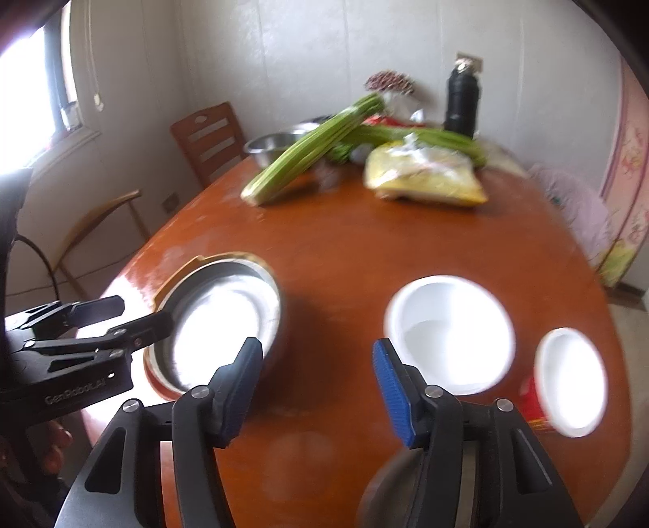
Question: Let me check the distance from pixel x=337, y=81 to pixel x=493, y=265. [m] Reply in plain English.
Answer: 1.037 m or so.

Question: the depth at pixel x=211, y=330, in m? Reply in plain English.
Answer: Estimated at 0.219 m.

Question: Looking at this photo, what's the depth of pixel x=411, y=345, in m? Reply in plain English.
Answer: Roughly 0.215 m from the viewpoint.

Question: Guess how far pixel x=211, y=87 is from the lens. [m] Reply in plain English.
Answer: Depth: 0.953 m.

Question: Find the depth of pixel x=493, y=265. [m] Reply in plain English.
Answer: Its depth is about 0.284 m.

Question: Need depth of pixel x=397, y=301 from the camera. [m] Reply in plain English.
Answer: Roughly 0.195 m from the viewpoint.

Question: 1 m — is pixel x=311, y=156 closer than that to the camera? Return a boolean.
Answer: true

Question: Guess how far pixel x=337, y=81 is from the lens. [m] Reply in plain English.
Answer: That's 0.857 m.

